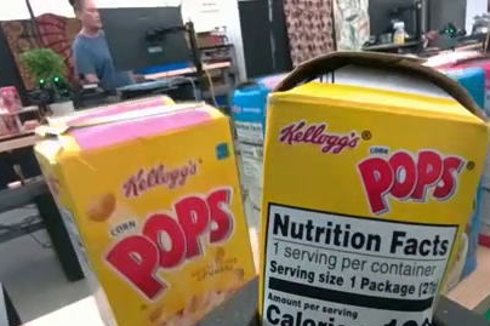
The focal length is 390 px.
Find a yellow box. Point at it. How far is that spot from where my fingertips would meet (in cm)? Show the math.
Where the fingertips would meet: pixel (332, 290), depth: about 11.0 cm
Yellow box: pixel (137, 159), depth: about 15.3 cm
Ahead = object depth - fingertip depth = 15.3 - 11.0 = 4.3 cm
Right of the fingertips: about -7.2 cm
Down from the fingertips: about -4.4 cm
Total distance = sqrt(ahead^2 + right^2 + down^2) = sqrt(4.3^2 + (-7.2)^2 + (-4.4)^2) = 9.5 cm
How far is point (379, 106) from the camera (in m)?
0.06
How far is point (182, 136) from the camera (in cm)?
16.3
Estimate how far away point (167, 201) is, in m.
0.17
